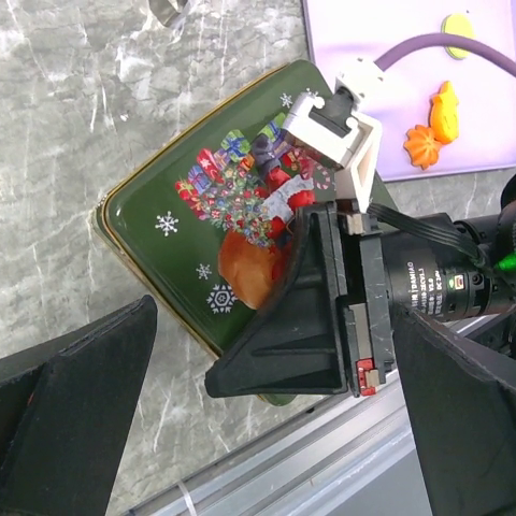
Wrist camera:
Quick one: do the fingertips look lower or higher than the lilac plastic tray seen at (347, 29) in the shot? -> lower
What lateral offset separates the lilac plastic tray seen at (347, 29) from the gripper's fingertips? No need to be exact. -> right 5 cm
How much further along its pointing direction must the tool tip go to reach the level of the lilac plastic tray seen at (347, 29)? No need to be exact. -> 31 cm
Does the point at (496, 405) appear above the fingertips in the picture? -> no
